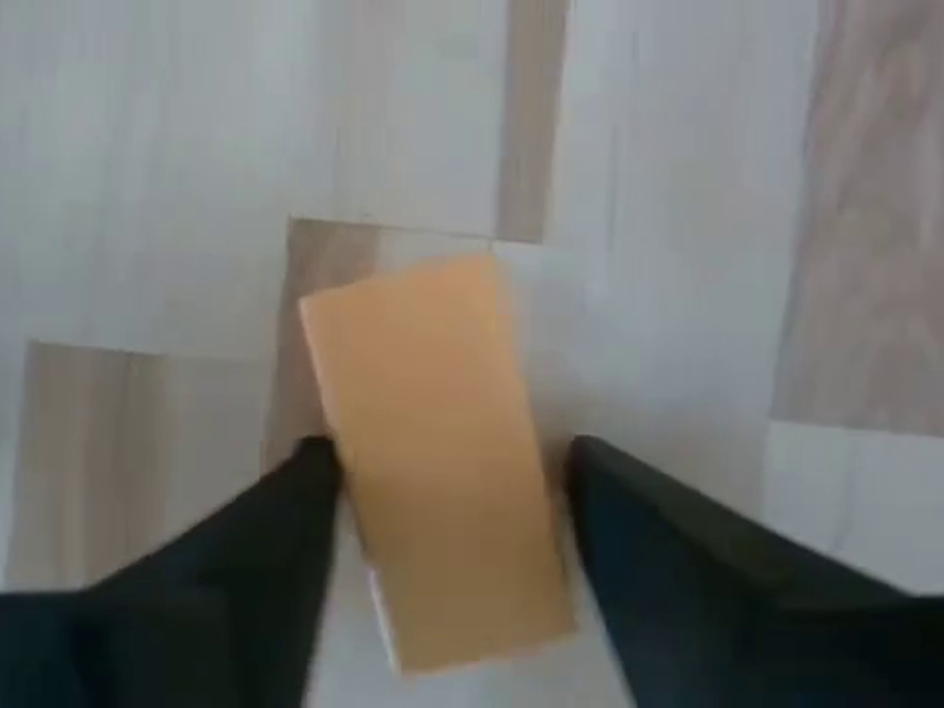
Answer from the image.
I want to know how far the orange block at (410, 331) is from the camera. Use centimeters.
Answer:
8.8 cm
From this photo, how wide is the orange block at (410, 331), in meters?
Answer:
0.027 m
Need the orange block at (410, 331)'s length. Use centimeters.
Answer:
5.4 cm
